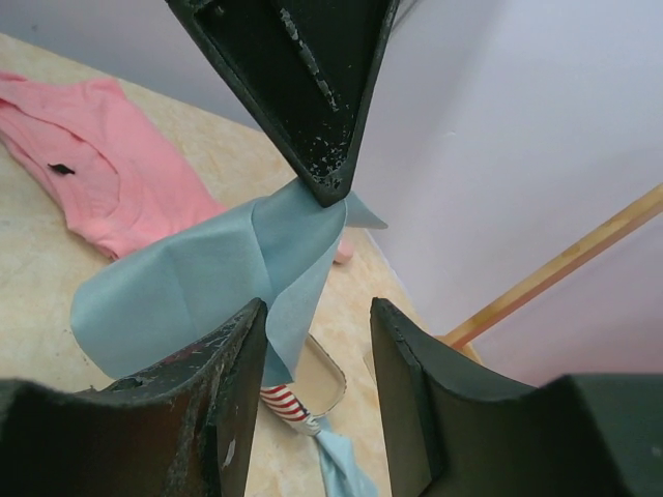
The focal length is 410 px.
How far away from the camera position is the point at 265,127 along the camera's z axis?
0.425 feet

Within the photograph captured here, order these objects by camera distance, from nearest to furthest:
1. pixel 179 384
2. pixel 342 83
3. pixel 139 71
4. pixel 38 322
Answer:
1. pixel 179 384
2. pixel 342 83
3. pixel 38 322
4. pixel 139 71

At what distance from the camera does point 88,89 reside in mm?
483

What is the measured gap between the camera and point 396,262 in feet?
2.61

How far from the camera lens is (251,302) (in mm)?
139

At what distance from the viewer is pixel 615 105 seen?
580 mm

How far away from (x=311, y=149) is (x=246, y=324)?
0.06 meters

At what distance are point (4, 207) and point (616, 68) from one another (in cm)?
76.6

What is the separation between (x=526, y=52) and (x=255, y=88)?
701 mm

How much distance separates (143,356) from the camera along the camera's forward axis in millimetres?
168

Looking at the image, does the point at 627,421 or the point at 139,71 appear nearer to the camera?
the point at 627,421

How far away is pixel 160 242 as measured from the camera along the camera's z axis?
156 mm

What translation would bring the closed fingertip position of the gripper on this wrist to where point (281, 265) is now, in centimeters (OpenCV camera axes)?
(-1.5, -1.5, 0.5)

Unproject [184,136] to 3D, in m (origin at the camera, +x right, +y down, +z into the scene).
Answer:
(-0.224, -0.177, 0.618)

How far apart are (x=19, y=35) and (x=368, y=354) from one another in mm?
636

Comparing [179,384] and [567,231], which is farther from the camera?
[567,231]

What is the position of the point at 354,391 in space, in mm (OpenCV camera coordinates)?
(28, 170, 492)

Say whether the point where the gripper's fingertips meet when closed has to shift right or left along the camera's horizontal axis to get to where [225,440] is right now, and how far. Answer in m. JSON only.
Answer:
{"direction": "left", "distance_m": 0.018}

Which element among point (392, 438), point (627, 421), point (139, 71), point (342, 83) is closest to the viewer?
point (627, 421)

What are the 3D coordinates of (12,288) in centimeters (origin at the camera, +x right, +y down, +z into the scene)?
(-24.4, 2.8, 30.7)

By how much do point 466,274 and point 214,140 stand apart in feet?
1.59

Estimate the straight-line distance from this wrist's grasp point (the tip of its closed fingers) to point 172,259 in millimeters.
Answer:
59

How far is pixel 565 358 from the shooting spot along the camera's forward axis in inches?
23.66

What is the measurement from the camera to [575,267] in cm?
50.2

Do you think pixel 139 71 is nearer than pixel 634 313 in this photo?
No

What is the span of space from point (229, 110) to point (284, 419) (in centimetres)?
63.7

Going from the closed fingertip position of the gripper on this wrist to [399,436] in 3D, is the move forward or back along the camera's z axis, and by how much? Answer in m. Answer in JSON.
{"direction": "back", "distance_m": 0.055}
